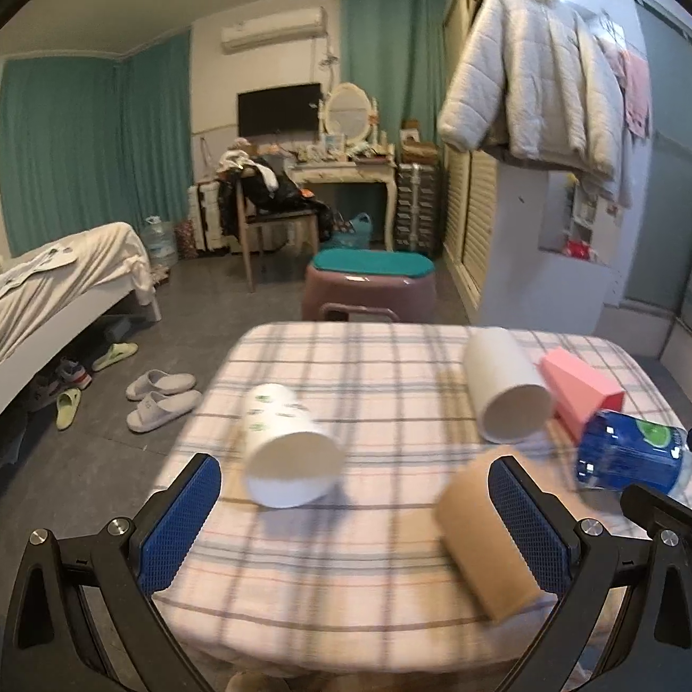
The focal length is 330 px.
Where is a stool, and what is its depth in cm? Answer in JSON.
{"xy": [390, 284], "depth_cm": 72.8}
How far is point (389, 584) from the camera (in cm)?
17.6
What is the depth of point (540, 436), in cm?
27.4
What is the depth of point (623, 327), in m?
1.209
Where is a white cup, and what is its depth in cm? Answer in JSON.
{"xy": [293, 462], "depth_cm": 20.8}
